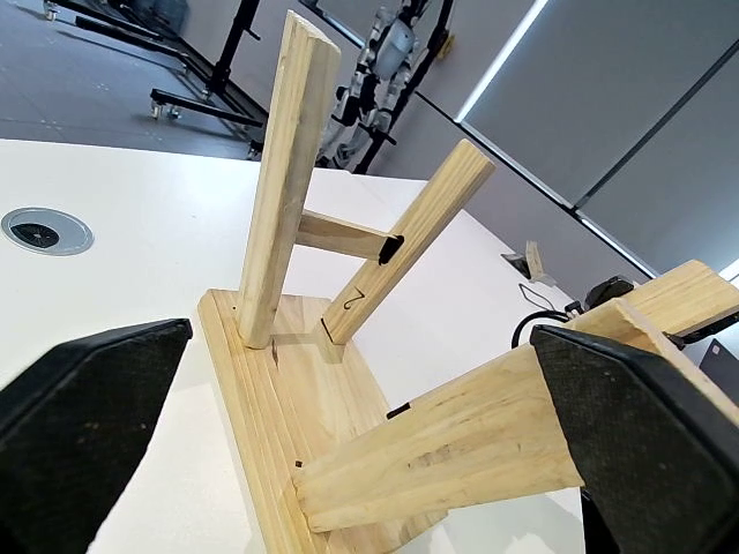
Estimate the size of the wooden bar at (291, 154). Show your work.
Actual size ≈ 21.2 cm
Endpoints: (256, 348), (315, 27)
Size in the image = sqrt((315 - 256)^2 + (348 - 27)^2) = 326 px
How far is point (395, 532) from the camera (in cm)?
23.6
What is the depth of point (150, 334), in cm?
8.1
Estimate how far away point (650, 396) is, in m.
0.060
